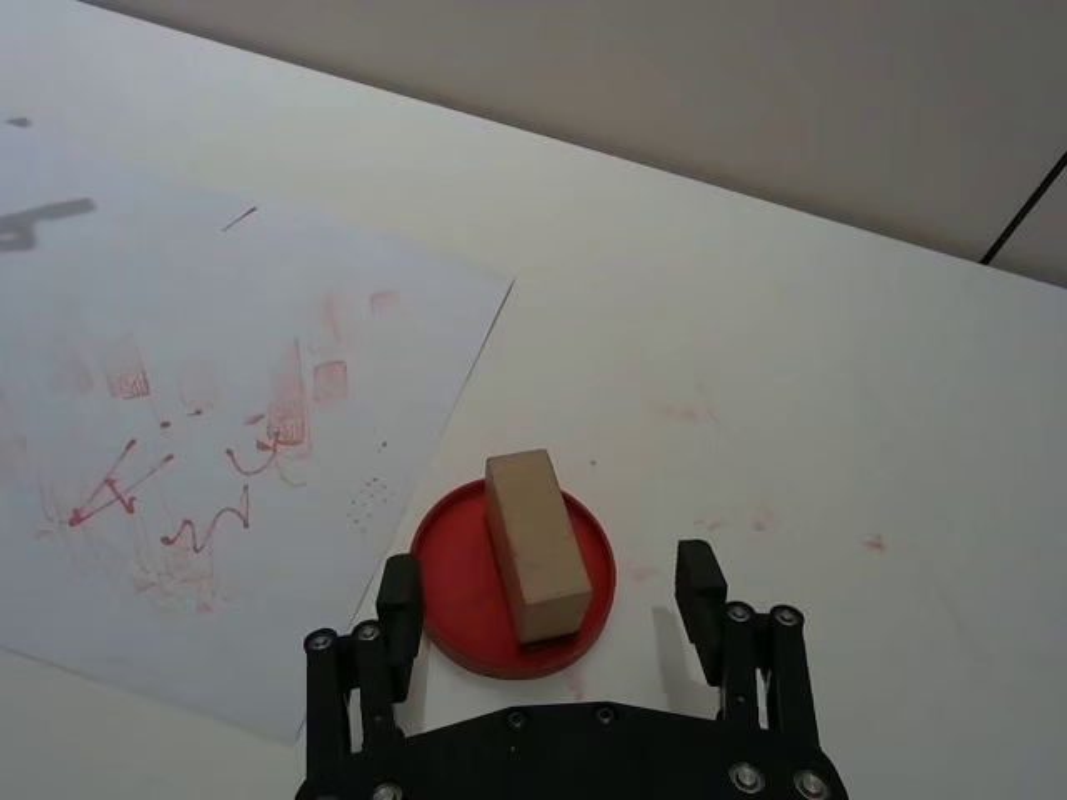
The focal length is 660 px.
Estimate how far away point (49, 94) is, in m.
0.330
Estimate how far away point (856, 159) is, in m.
0.369
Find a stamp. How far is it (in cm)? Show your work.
Pixel: (537, 540)
Opposite edges: (511, 453), (561, 635)
Apparent size = √((561 - 511)² + (635 - 453)²) = 189 px
Real size ≈ 5.6 cm
Depth = focal length × real size / apparent size = 660 × 5.6 / 189 = 19.6 cm
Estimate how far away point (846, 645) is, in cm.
22.3
